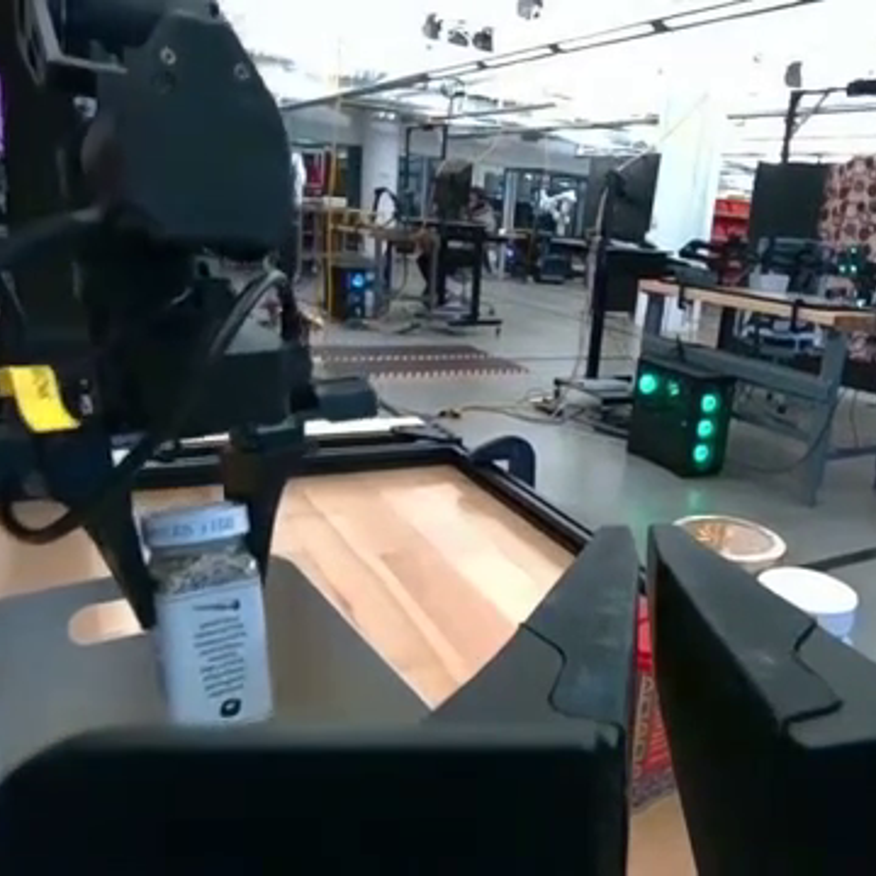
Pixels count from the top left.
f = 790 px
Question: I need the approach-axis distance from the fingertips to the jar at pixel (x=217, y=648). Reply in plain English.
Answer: The remaining forward travel before the fingers are even with the jar at pixel (x=217, y=648) is 7.4 in.

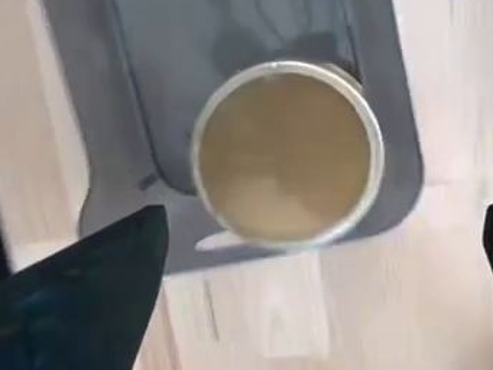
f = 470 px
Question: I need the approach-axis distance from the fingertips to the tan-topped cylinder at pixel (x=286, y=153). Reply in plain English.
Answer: The remaining forward travel before the fingers are even with the tan-topped cylinder at pixel (x=286, y=153) is 1.4 in.

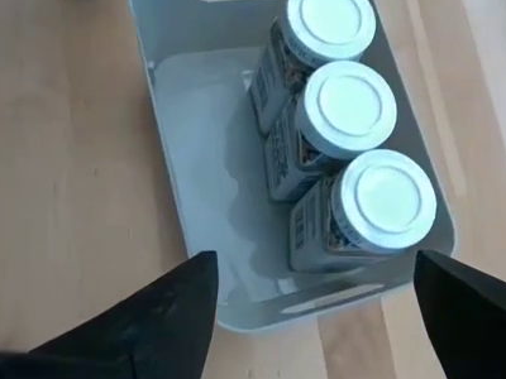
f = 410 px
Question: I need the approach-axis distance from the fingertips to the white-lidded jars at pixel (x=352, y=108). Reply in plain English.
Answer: The remaining forward travel before the fingers are even with the white-lidded jars at pixel (x=352, y=108) is 3.6 in.

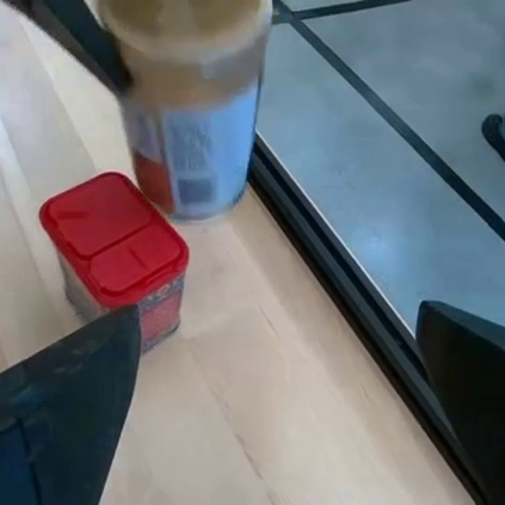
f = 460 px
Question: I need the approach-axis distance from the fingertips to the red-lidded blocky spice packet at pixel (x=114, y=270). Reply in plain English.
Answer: The remaining forward travel before the fingers are even with the red-lidded blocky spice packet at pixel (x=114, y=270) is 3.4 in.

